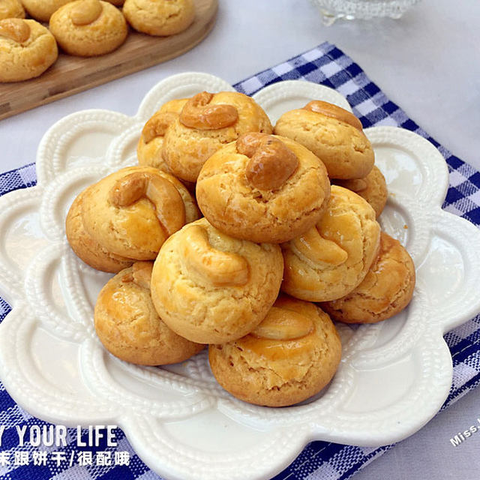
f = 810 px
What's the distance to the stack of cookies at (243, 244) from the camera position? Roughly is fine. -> 11 inches.
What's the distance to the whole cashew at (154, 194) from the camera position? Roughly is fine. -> 11 inches.
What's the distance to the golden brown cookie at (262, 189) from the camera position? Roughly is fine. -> 10 inches.
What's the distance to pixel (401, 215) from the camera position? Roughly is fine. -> 13 inches.
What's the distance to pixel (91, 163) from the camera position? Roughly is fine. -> 13 inches.
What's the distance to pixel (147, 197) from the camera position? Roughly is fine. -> 11 inches.
